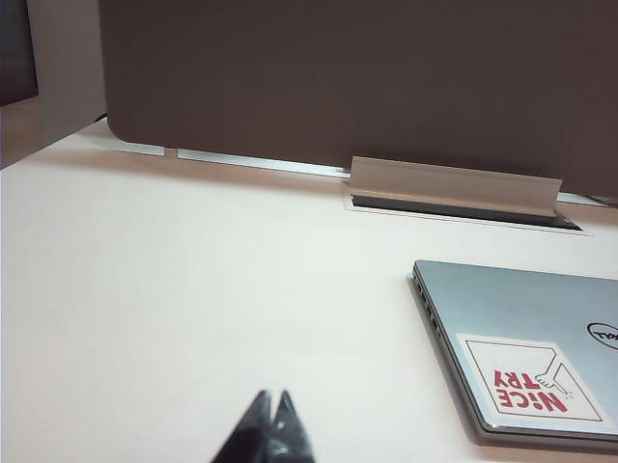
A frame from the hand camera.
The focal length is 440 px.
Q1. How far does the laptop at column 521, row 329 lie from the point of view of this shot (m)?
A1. Roughly 0.400m from the viewpoint.

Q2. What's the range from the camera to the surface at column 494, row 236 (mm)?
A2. Depth: 644mm.

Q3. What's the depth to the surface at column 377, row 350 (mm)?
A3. Around 380mm.

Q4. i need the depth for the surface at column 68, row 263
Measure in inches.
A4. The depth is 17.6in.

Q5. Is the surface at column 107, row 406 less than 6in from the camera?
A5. nope

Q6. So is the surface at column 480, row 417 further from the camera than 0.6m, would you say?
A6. nope

